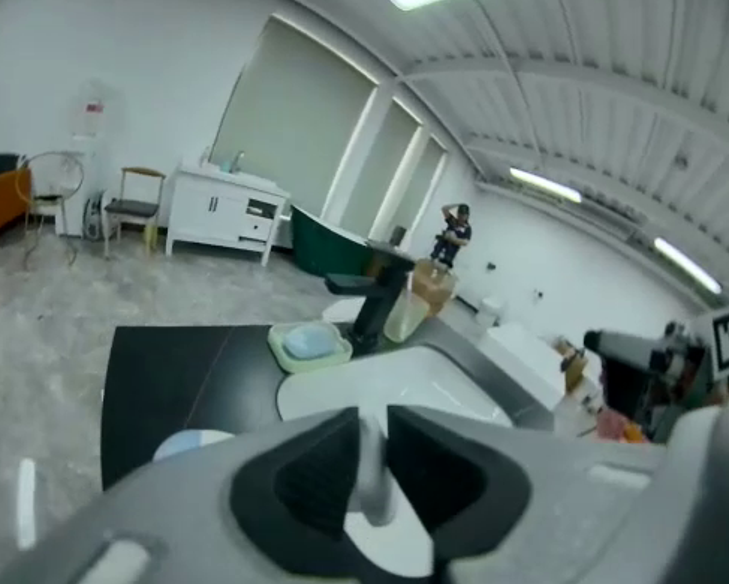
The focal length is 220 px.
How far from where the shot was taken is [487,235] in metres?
4.62

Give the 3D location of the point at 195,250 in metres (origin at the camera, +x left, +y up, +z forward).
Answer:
(1.636, 0.403, 1.873)

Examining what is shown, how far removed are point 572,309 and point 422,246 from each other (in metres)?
3.24

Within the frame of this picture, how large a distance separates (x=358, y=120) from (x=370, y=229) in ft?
5.56

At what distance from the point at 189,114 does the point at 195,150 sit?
35.3 cm

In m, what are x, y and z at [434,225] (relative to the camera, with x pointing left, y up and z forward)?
(-1.446, 1.378, 4.437)

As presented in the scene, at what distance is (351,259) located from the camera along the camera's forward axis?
2.80 m

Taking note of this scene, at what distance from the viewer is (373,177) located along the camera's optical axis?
3.19 meters

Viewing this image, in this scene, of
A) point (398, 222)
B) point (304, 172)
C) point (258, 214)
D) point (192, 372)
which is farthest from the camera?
point (398, 222)

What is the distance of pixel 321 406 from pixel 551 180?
4.11 metres

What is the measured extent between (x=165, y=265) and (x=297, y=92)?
2217 mm

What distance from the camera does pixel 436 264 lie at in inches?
119.53

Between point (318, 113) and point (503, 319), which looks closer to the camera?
point (318, 113)

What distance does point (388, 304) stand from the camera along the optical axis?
409 millimetres

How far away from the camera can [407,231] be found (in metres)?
4.26

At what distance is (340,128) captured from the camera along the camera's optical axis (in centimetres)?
249.7

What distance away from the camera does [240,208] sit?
5.961 feet

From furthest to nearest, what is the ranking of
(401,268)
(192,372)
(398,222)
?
(398,222) → (401,268) → (192,372)

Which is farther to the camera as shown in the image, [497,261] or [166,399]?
[497,261]

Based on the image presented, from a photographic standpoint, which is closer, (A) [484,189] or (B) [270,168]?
(B) [270,168]

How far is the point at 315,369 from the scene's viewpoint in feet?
1.00

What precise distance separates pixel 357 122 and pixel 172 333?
10.751ft

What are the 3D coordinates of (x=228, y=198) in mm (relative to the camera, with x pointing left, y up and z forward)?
(1179, 815, 1706)
